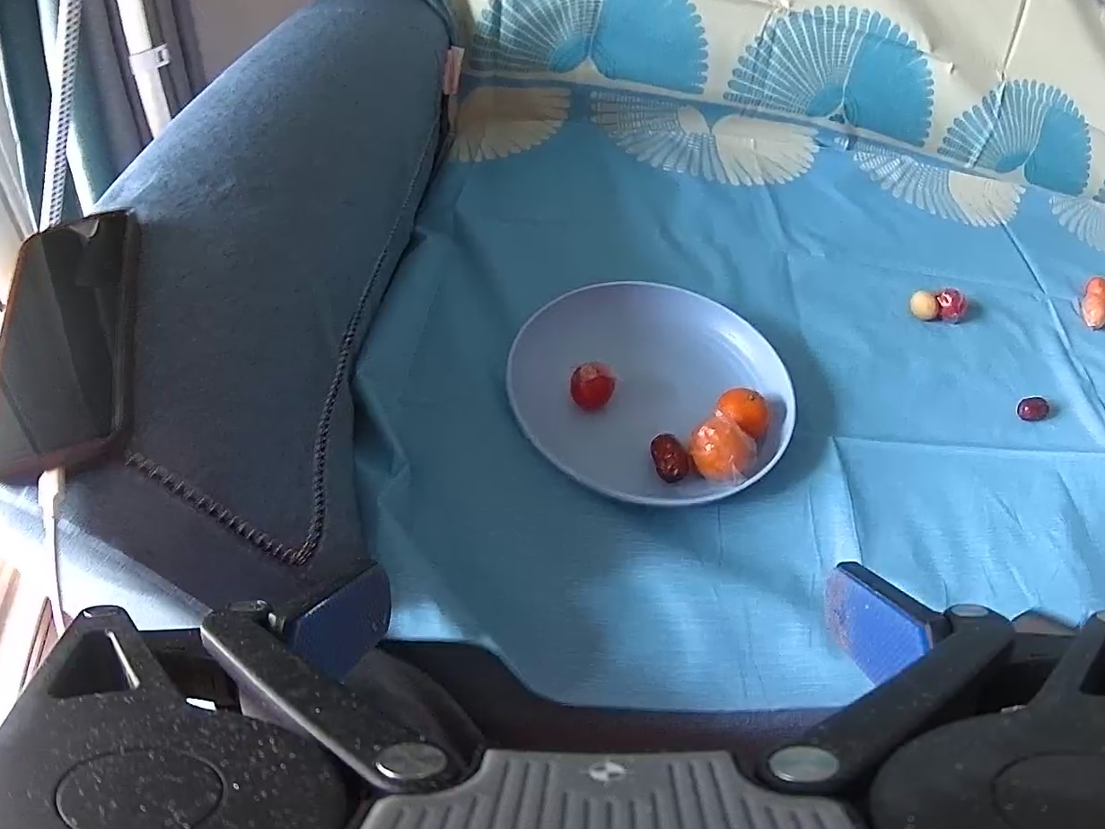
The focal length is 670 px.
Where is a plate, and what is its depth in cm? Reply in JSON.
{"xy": [542, 337], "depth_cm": 47.1}
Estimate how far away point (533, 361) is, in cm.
45.7
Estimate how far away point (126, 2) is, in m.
0.516
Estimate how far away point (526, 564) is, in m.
0.377
